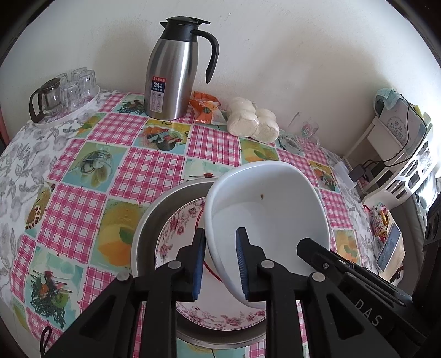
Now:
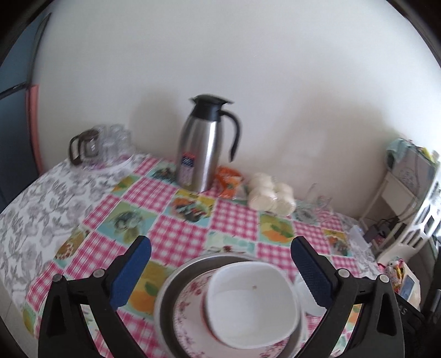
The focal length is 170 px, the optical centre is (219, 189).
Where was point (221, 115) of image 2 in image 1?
[195, 36]
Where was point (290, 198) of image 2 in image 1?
[273, 124]
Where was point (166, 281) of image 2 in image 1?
[141, 221]
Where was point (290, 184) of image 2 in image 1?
[272, 111]
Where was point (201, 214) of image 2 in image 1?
[175, 141]
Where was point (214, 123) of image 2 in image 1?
[187, 43]
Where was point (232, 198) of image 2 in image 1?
[210, 123]
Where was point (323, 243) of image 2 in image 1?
[310, 174]
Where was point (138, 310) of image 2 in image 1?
[116, 265]
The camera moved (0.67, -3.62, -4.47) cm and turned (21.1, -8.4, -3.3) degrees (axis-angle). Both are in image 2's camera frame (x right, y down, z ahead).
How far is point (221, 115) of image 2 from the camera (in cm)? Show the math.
In image 1: (195, 36)
Lens distortion: too large to triangulate
Depth ≈ 41.7 cm
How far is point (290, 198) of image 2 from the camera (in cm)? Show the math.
In image 1: (273, 124)
Lens distortion: too large to triangulate
Depth ≈ 47.3 cm
